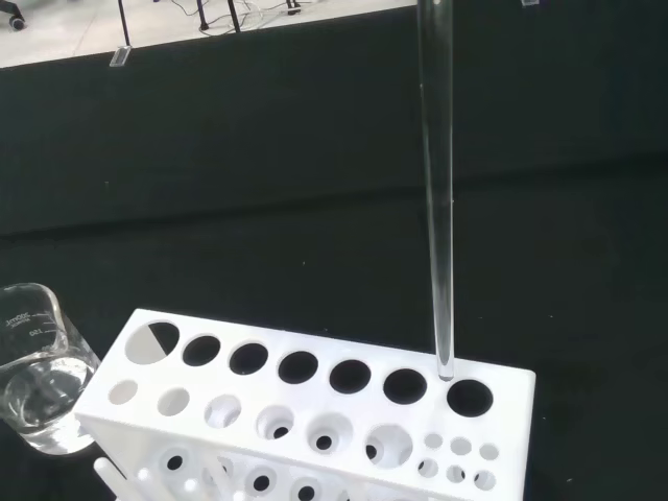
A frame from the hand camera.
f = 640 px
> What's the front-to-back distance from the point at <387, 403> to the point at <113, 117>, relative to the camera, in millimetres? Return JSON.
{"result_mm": 393}
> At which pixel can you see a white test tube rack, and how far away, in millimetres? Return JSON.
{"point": [313, 418], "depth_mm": 314}
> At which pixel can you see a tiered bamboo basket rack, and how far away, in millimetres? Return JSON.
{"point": null, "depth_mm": null}
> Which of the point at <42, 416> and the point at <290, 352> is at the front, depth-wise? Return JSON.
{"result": "point at <290, 352>"}
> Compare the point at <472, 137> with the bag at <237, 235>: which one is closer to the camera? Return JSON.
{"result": null}
